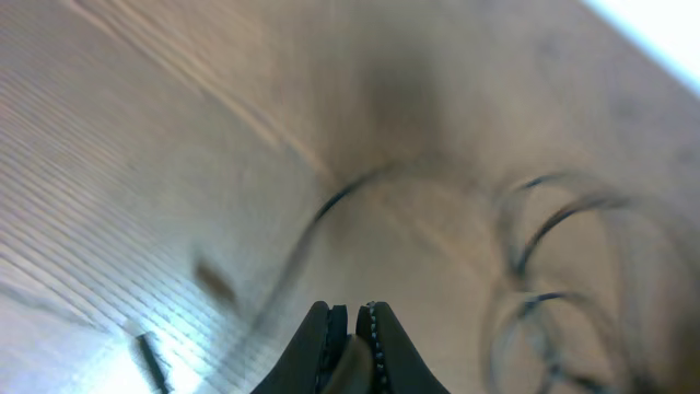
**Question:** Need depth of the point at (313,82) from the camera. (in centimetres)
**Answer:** 30.1

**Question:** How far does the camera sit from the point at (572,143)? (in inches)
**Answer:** 13.8

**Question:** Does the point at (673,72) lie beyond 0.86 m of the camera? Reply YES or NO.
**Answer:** NO

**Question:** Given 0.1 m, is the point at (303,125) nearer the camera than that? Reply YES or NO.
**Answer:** NO

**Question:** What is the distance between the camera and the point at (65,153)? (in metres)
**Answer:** 0.255

